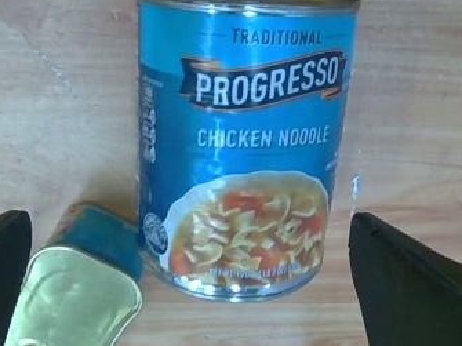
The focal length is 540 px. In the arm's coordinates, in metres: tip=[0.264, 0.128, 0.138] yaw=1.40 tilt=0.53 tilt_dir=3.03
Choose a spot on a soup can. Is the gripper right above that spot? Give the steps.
Soup can: at (244, 64)
Where the gripper would land: (197, 172)
Error right in the picture ≈ 0.016 m
Error up in the picture ≈ 0.038 m
Picture right, in the arm's axes = (cos(yaw), sin(yaw)) = (cos(1.40), sin(1.40)) = (0.170, 0.985)
Picture up, in the arm's axes = (-sin(yaw), cos(yaw)) = (-0.985, 0.170)
Move = error right × picture right + error up × picture up = 0.016 × (0.170, 0.985) + 0.038 × (-0.985, 0.170) = (-0.035, 0.022) m
Goal = tip + move = (0.264, 0.128) + (-0.035, 0.022) = (0.229, 0.150) m
Length of the move = √((-0.035)² + 0.022²) = 0.041 m
Lined up (within 0.02 m)? 0.041 ≥ 0.02, so no
